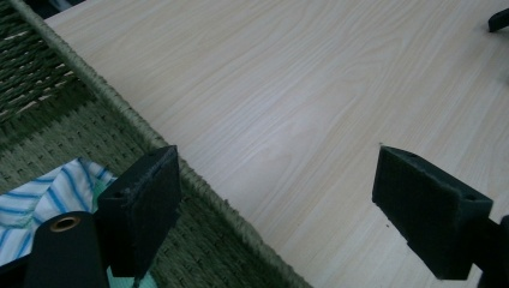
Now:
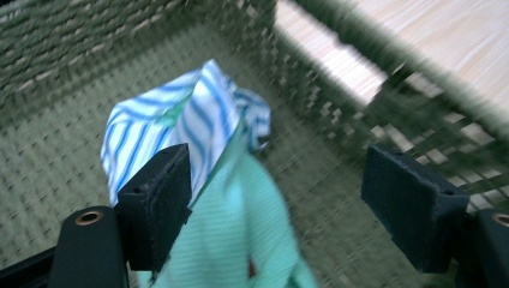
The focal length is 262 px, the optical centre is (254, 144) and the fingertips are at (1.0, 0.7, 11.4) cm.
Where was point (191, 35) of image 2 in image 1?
[81, 114]
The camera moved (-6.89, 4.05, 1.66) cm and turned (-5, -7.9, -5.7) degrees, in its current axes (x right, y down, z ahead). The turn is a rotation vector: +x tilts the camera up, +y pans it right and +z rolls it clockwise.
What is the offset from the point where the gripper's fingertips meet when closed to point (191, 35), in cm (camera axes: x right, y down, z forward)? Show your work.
Same point in image 1: (81, 114)
Lens distortion: small
With the camera's turn undone = (81, 114) rotated by (5, 7.9, 5.7) degrees = (131, 79)
Parallax in x = 131 - 191 = -60 px
Pixels from centre = 131 - 254 = -123 px
Depth = (focal length * move right - pixels from centre * move ahead) / parallax = (262 * (-6.89) - (-123) * 1.66) / (-60) = (-1805.18 - (-204.18)) / (-60) = -1601 / (-60) = 26.7 cm
Right of the camera = (x - centre x) * depth / focal length = (191 - 254) * 26.7 / 262 = -6.4 cm
Down from the camera = (y - centre y) * depth / focal length = (35 - 144) * 26.7 / 262 = -11.1 cm
Offset = (right, down, depth) - fingertips = (-6.4, -11.1, 26.7) - (1.0, 0.7, 11.4) = (-7.4, -11.8, 15.3) cm
Would closing now pinch that exact spot? no
